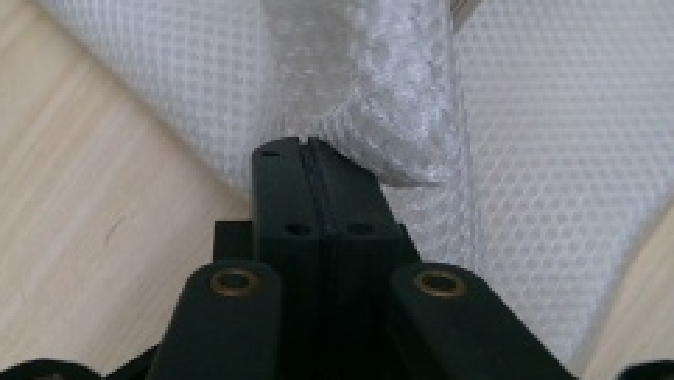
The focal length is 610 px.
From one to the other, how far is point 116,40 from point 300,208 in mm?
118

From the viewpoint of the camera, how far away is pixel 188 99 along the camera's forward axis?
0.174 meters

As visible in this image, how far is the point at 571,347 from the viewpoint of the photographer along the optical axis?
0.547 ft

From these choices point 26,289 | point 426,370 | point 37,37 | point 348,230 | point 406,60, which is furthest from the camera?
point 37,37

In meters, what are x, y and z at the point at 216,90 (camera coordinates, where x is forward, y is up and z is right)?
(0.174, 0.029, -0.035)

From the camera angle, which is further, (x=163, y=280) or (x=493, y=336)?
(x=163, y=280)

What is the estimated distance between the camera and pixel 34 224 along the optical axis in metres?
0.171

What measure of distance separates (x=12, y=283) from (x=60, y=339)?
0.023 meters

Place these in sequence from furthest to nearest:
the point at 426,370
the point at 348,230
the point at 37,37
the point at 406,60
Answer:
1. the point at 37,37
2. the point at 406,60
3. the point at 348,230
4. the point at 426,370

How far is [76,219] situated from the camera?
0.563ft

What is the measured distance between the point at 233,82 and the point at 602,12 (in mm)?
117

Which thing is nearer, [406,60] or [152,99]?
[406,60]

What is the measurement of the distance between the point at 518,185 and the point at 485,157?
0.012 meters

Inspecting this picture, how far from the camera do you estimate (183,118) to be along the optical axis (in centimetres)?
17.3

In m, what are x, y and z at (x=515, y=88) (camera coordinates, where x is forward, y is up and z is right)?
(0.190, 0.031, 0.053)

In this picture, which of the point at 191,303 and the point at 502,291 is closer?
the point at 191,303

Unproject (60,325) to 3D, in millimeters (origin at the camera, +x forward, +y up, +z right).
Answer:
(162, -38, -78)

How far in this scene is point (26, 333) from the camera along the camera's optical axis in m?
0.161

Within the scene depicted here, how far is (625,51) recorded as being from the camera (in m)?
0.194

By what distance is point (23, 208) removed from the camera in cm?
17.2

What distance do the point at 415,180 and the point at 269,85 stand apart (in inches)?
2.79

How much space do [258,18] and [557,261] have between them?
0.110 meters

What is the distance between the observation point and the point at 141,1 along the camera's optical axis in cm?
18.4
